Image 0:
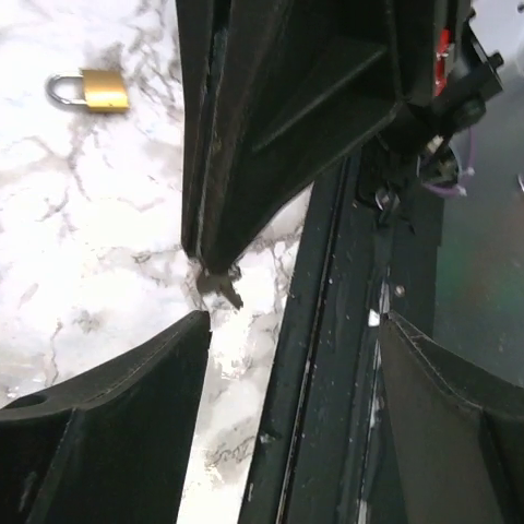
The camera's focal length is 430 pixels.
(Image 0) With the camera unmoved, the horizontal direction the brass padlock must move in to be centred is right.
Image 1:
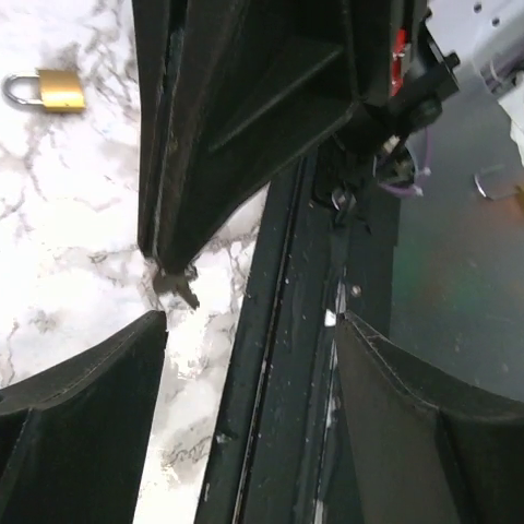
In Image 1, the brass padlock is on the left.
